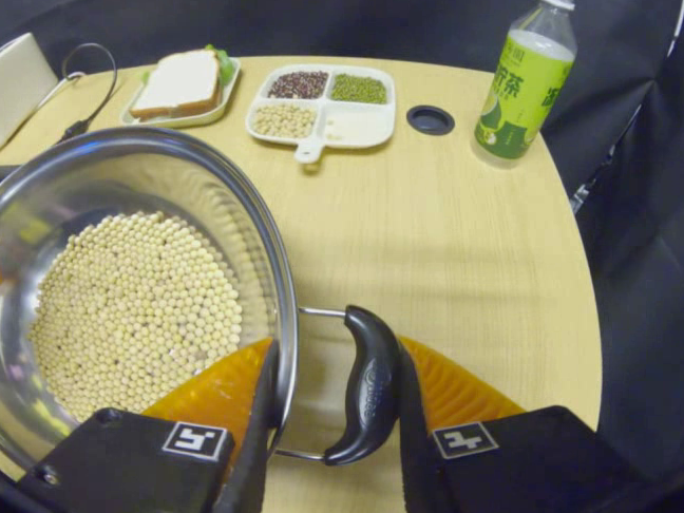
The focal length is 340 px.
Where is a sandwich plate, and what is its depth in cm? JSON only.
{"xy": [205, 117], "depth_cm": 37.0}
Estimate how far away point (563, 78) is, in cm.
22.0
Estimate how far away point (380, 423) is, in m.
0.10
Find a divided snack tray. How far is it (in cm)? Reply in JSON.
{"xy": [355, 126], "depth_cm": 35.2}
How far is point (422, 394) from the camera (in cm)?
9.0
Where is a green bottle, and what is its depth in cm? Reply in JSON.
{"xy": [538, 46], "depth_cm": 20.5}
